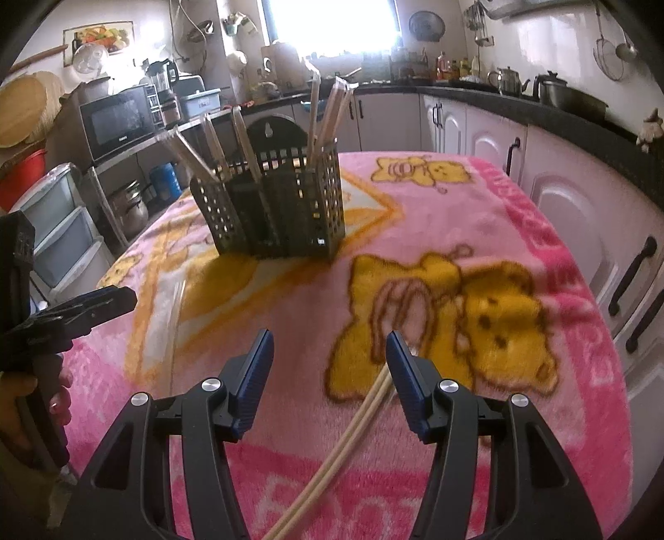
Which sits further from the lens, the point at column 446, row 393 or the point at column 321, row 89?
A) the point at column 446, row 393 B) the point at column 321, row 89
=> B
how much further is the point at column 384, row 118 than the point at column 415, row 289 from the cam
A) 1.145 meters B) 2.348 meters C) 4.812 meters D) 0.559 meters
=> A
For this image, is the point at column 422, row 444 less than 0.06 meters away from the camera?
A) No B) Yes
=> A
Let me know the depth of the point at column 532, row 294.
A) 0.091 meters B) 0.197 meters
=> B
Please determine how far apart the point at column 384, row 118 and the point at column 321, row 89 are.
A) 0.450 meters B) 0.207 meters
=> A
At what distance from the camera does the point at column 312, row 387 appear?
A) 0.572 meters B) 0.320 meters C) 0.179 meters D) 0.100 meters
=> C
Report the point-to-point distance between the point at column 415, row 289 and the point at column 312, row 387.
A) 0.526 meters B) 0.131 meters C) 0.263 meters
=> B
